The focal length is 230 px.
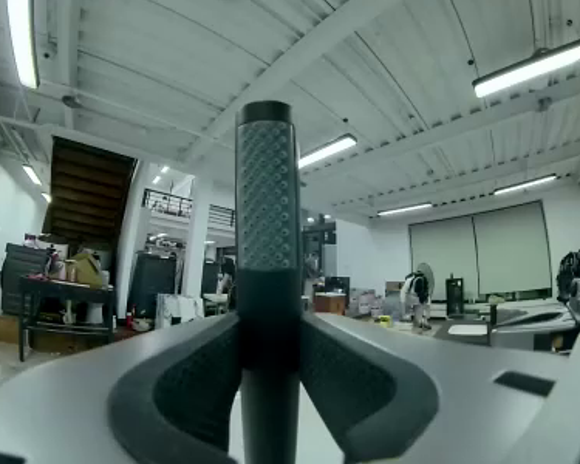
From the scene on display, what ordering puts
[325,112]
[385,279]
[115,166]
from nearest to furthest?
[325,112] < [115,166] < [385,279]

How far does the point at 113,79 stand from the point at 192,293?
2.732 metres

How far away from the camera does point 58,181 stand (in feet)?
8.374

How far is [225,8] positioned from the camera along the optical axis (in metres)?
1.107

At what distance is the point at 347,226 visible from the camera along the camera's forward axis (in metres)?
6.979

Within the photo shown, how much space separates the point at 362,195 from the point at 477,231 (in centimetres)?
314.6

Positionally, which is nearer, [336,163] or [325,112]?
[325,112]

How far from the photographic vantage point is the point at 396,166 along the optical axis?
11.438ft

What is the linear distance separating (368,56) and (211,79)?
139.5 cm

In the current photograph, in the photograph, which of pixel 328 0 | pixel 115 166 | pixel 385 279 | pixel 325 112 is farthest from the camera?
pixel 385 279

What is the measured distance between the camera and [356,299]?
6109mm

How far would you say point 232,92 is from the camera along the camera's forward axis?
1961 millimetres

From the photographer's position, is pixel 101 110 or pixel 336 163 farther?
pixel 336 163

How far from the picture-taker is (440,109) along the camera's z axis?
2.101 m

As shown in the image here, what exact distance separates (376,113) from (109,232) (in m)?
4.772

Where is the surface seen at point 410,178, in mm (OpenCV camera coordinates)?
(2181, -913, 3924)

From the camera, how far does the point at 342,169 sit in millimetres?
3367

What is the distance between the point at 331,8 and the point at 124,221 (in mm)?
3760

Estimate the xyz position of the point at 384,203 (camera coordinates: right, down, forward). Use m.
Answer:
(2.074, -0.597, 4.962)

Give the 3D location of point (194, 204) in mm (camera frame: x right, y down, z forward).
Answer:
(-1416, -386, 3241)

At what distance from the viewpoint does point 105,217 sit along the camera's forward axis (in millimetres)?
3477

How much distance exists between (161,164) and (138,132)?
58.3cm
